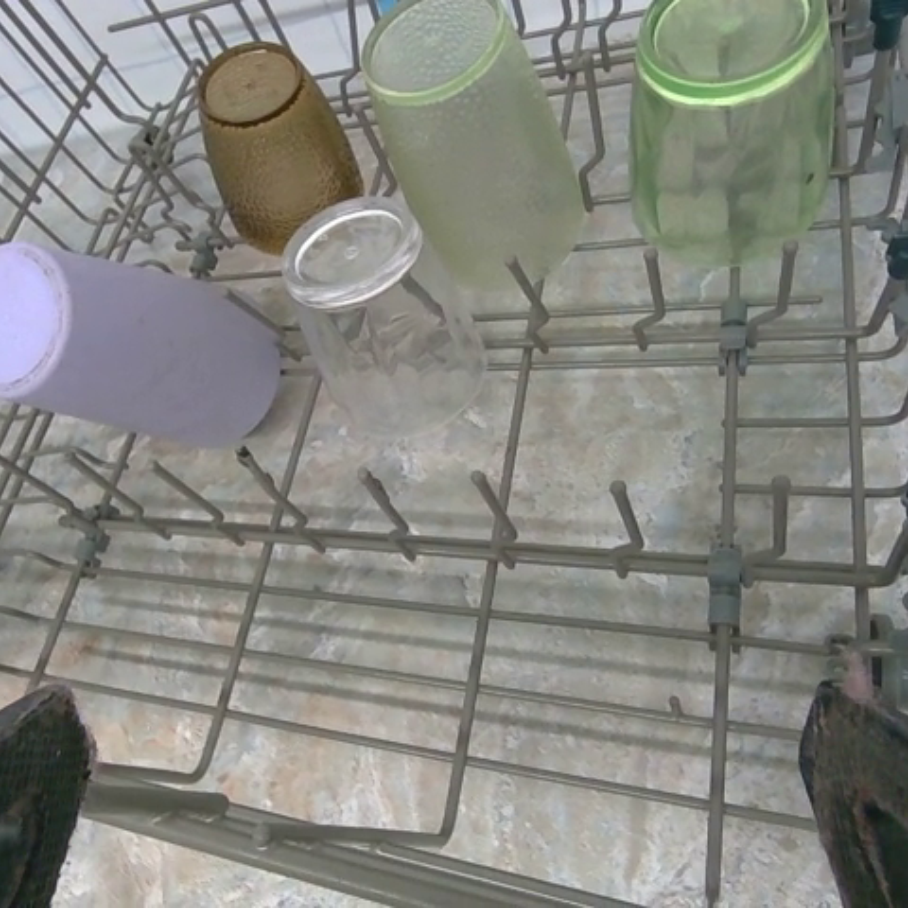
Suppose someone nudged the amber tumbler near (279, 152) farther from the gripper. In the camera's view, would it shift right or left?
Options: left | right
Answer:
left
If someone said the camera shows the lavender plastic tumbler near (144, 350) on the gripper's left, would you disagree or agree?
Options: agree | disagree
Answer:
agree
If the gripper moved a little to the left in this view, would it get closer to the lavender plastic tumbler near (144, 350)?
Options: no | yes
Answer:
yes
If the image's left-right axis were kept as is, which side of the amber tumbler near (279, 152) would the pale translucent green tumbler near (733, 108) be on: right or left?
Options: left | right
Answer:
right
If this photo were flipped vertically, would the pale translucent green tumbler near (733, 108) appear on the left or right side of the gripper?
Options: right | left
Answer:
right
